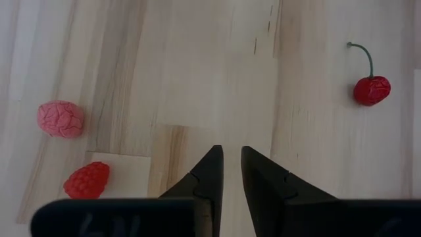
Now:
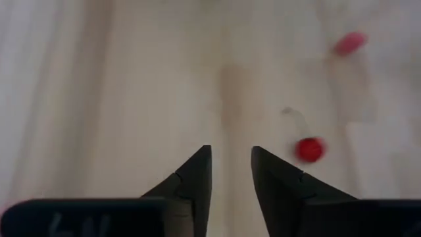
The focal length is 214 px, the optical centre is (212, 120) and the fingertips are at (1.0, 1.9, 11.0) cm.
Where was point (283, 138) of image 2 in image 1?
[342, 77]
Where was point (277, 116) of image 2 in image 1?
[338, 50]
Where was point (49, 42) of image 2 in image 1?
out of view
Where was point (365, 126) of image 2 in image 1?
out of view
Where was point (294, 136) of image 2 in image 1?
[355, 75]
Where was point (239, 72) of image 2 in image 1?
out of view
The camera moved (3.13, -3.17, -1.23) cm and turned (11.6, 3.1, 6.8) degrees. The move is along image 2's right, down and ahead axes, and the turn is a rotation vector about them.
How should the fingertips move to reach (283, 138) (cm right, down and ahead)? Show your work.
Same point in image 1: (342, 77)
Lens distortion: small
Without the rotation = (342, 77) rotated by (-11.6, -3.1, -6.8) degrees = (320, 108)
Disparity in x = 320 - 283 = 37 px
Pixels from centre = 320 - 212 = 108 px
Depth = (focal length × move right - pixels from centre × move ahead) / disparity = (214 × 3.13 - 108 × (-1.23)) / 37 = (669.82 - (-132.84)) / 37 = 802.66 / 37 = 21.7 cm
Right of the camera = (x - centre x) × depth / focal length = (283 - 212) × 21.7 / 214 = 7.2 cm
Down from the camera = (y - centre y) × depth / focal length = (138 - 120) × 21.7 / 214 = 1.8 cm
Offset = (right, down, depth) - fingertips = (7.2, 1.8, 21.7) - (1.0, 1.9, 11.0) = (6.2, -0.1, 10.7) cm
Is that point where the fingertips would close? no
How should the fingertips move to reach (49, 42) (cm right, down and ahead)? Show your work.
Same point in image 1: out of view, so can't triangulate
Estimated depth ≈ 19.7 cm
Right of the camera ≈ -15.2 cm
Down from the camera ≈ -7.3 cm
Offset = (right, down, depth) - fingertips = (-15.2, -7.3, 19.7) - (1.0, 1.9, 11.0) = (-16.2, -9.2, 8.7) cm
Is that point where the fingertips would close? no
